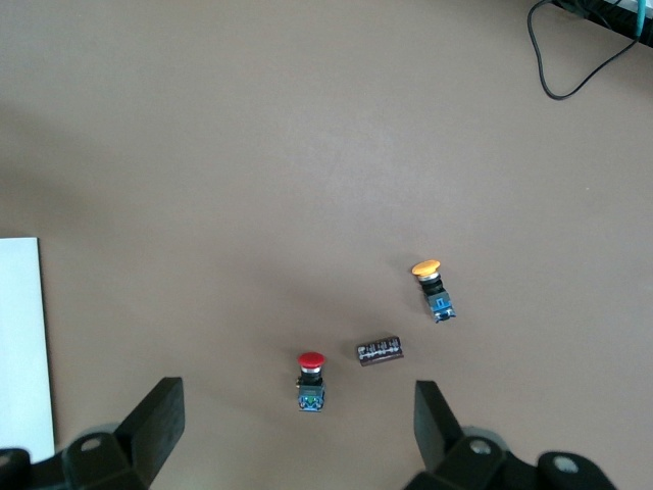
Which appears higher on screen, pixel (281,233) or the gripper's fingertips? pixel (281,233)
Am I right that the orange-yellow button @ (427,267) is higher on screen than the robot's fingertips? yes
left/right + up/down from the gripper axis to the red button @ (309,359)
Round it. left: 1 centimetre, then down: 15 centimetres
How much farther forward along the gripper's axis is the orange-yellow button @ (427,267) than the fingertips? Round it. approx. 36 centimetres
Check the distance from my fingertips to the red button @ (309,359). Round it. approx. 41 centimetres
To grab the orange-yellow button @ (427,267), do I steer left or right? right
